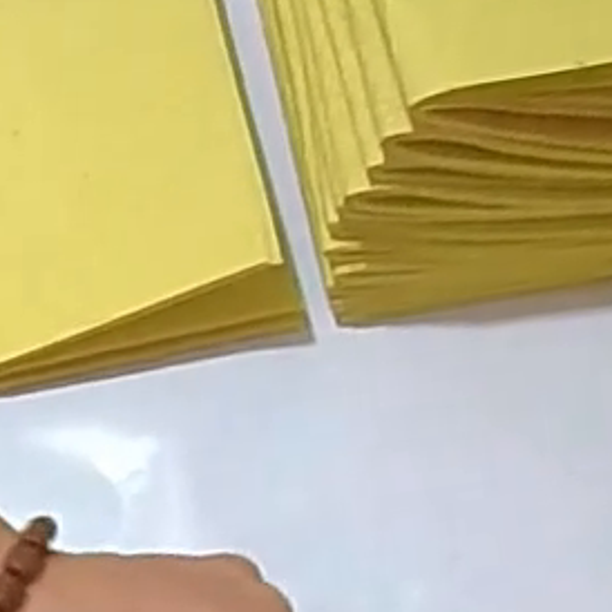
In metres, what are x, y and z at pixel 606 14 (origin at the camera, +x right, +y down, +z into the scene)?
(0.079, -0.077, 0.355)

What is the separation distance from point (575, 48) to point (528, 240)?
0.095 m

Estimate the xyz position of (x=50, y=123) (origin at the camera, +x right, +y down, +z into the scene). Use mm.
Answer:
(-86, -61, 450)

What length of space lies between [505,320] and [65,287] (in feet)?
0.500

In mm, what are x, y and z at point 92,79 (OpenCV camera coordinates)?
(-73, -77, 455)

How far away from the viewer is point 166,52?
451mm

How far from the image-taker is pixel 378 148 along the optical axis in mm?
379

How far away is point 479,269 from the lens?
44.8cm

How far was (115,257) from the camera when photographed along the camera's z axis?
1.382 feet

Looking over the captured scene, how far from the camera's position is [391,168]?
385 millimetres

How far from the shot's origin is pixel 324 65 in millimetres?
407

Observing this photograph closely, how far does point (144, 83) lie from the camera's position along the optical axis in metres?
0.448

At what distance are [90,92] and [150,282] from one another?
0.263 feet

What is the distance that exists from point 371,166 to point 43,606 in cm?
15.3

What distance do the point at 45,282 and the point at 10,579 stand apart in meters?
0.140

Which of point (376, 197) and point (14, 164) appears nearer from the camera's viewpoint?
point (376, 197)

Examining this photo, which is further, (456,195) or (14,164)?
(14,164)

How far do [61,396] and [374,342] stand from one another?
105 millimetres

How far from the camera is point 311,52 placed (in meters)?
0.419

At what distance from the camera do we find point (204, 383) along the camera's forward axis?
0.443m
